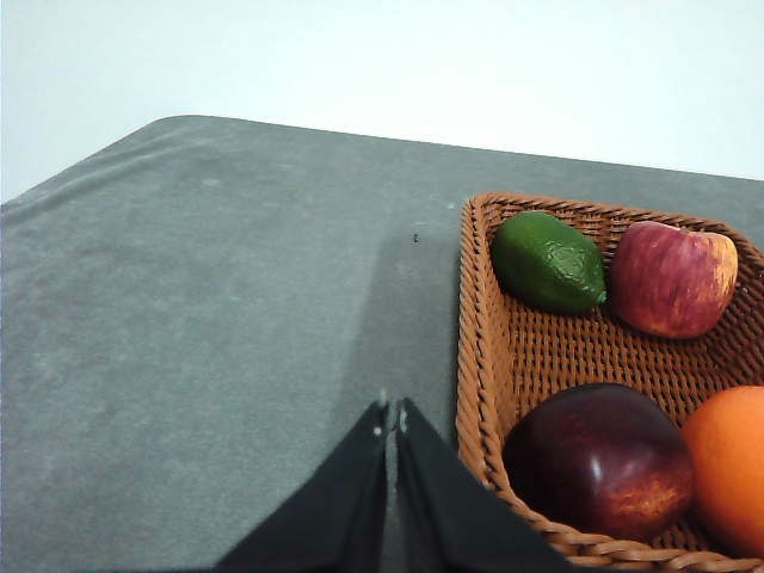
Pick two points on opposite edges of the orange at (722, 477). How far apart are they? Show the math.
Real span ≈ 5.7 cm
Endpoints: (722, 392), (722, 533)
Apparent span = 533 - 392 = 141 px
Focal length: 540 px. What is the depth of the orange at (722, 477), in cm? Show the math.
Depth = focal length * real span / apparent span = 540 * 5.7 / 141 = 21.8 cm
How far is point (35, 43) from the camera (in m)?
0.699
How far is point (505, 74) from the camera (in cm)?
66.4
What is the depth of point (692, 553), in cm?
16.3
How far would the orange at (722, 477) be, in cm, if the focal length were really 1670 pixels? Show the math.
Depth = focal length * real span / apparent span = 1670 * 5.7 / 141 = 67.5 cm
